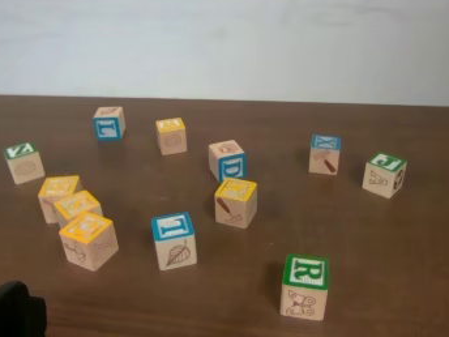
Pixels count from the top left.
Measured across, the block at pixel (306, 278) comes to three centimetres.
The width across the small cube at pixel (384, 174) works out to four centimetres.
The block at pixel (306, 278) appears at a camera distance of twenty-eight centimetres.
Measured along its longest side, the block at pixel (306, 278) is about four centimetres.
